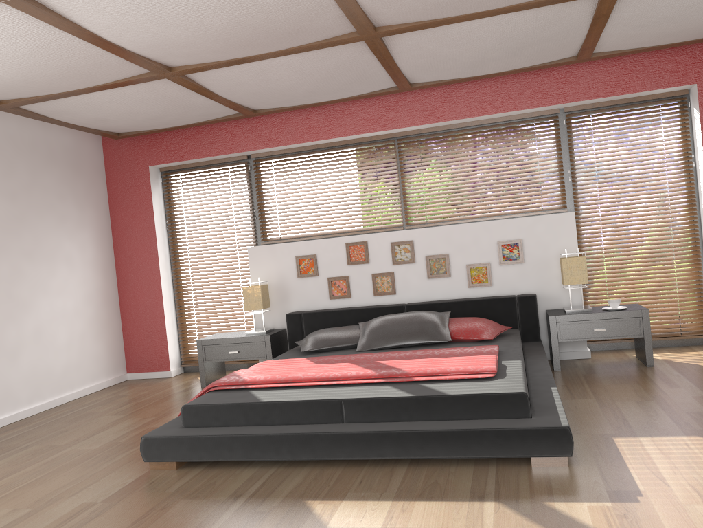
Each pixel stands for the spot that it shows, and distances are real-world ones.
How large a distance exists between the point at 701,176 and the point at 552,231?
4.08ft

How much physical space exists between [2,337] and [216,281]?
1.96m

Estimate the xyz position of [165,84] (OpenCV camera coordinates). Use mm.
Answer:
(-1328, -1279, 4353)

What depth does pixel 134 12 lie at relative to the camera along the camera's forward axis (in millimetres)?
3014

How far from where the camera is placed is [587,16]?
12.5 ft

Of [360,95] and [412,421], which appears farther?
[360,95]

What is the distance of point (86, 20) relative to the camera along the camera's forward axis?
312 centimetres

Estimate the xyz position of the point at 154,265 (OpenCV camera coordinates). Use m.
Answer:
(-1.95, 0.01, 6.05)

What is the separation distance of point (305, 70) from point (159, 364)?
3389 millimetres

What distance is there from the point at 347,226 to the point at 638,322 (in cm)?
261

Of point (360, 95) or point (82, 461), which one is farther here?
point (360, 95)

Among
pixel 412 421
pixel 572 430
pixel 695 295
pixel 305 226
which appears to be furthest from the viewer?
pixel 305 226

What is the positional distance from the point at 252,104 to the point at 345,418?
3.00 metres

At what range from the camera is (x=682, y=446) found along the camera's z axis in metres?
2.83

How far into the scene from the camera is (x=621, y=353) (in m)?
5.03

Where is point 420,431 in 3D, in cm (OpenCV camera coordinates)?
(33, 79, 287)

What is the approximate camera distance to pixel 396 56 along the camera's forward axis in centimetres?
420

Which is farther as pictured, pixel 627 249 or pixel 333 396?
pixel 627 249

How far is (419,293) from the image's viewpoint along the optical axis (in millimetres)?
5304

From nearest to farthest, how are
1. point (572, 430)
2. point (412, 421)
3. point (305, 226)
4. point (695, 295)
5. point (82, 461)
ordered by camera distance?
point (412, 421) < point (572, 430) < point (82, 461) < point (695, 295) < point (305, 226)

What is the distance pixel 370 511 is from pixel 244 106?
372 centimetres

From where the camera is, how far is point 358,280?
544 centimetres

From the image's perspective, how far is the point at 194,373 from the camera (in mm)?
6130
